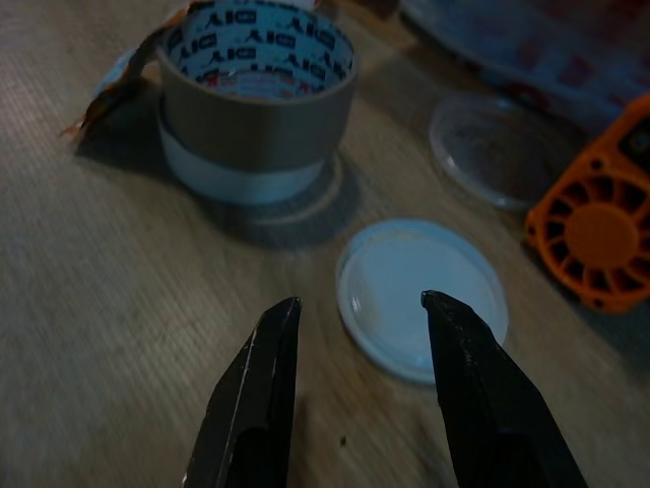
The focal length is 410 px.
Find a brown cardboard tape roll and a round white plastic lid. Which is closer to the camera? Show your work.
Brown cardboard tape roll: at (260, 73), depth ≈ 20.5 cm
Round white plastic lid: at (396, 259), depth ≈ 17.7 cm
Depths: 17.7 < 20.5
Closer: round white plastic lid
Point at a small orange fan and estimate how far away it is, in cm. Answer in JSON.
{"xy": [587, 229], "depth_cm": 16.8}
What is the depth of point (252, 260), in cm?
16.3
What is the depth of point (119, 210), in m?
0.164
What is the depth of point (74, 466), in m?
0.114
